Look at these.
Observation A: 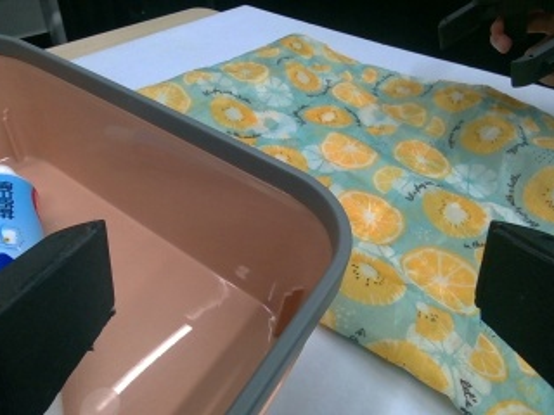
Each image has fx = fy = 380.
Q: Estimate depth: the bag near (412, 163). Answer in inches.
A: I'd estimate 13.0 inches.
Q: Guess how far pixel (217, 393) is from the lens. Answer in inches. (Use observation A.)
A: 6.7 inches.
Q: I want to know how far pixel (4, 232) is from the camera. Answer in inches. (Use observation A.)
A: Roughly 6.7 inches from the viewpoint.
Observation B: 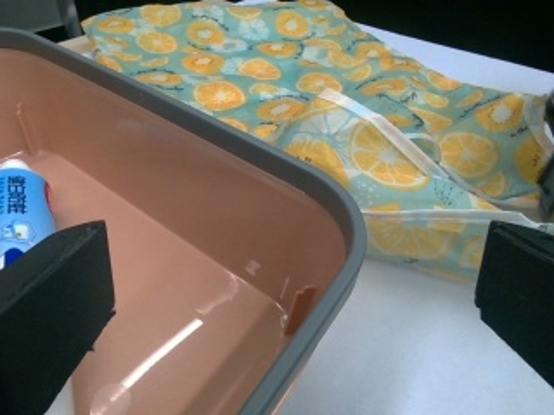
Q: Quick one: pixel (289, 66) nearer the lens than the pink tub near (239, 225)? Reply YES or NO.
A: NO
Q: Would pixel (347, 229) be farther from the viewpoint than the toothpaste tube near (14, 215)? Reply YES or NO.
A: NO
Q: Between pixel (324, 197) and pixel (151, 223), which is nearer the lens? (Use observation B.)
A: Pixel (324, 197), by the look of it.
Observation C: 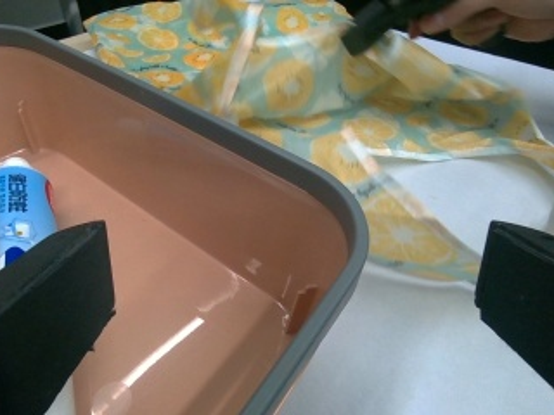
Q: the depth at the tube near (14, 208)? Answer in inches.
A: I'd estimate 7.0 inches.
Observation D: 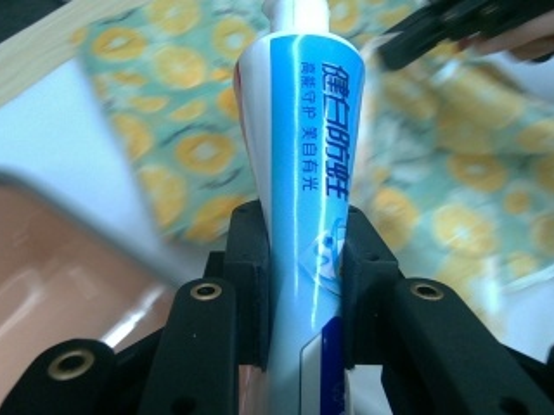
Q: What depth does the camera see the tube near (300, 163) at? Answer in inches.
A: Somewhere near 3.6 inches.
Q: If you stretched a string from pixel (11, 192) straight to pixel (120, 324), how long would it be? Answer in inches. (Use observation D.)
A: About 3.8 inches, straight-line.
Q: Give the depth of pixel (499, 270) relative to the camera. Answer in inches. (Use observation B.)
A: Roughly 3.0 inches from the viewpoint.
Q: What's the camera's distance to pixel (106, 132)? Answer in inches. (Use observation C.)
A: Close to 8.7 inches.
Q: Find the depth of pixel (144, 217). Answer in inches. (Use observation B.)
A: The camera is 9.4 inches from pixel (144, 217).
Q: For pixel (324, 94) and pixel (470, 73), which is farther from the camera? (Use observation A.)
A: Farther: pixel (470, 73)
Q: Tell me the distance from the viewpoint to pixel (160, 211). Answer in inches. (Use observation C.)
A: About 9.0 inches.
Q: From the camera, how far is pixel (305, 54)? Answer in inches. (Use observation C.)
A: Depth: 12.6 inches.
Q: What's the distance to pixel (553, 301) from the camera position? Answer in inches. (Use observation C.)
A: It's about 2.8 inches away.
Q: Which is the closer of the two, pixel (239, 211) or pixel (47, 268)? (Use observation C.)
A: Pretty sure it's pixel (47, 268).
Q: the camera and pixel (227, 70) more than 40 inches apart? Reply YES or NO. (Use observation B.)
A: NO
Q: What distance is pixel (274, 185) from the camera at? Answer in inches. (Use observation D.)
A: 3.6 inches.
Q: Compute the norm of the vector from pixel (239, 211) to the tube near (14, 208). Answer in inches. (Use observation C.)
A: Just about 4.3 inches.
